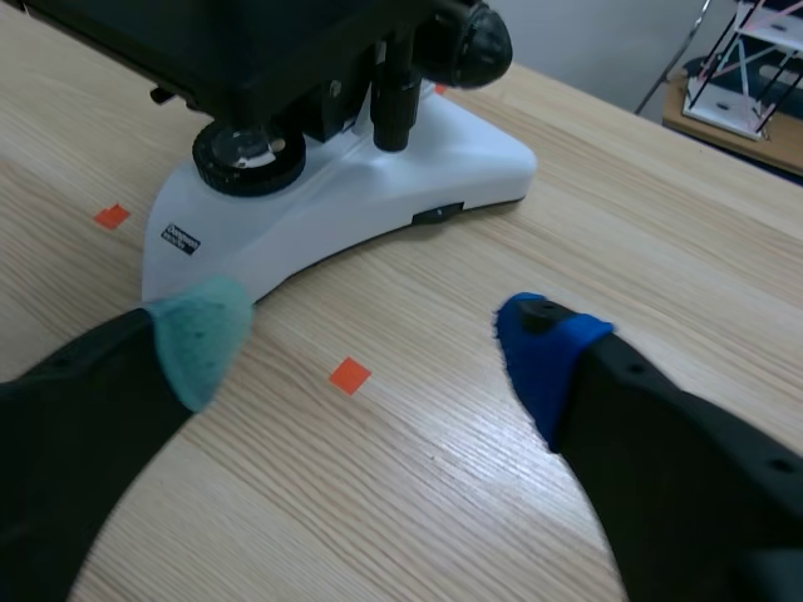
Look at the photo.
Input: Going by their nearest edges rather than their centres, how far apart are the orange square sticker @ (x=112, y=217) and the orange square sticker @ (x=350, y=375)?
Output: approximately 0.196 metres
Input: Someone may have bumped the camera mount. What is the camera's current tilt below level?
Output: approximately 57°
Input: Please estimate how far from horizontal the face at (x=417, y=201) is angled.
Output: approximately 84°
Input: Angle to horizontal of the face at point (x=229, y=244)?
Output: approximately 29°
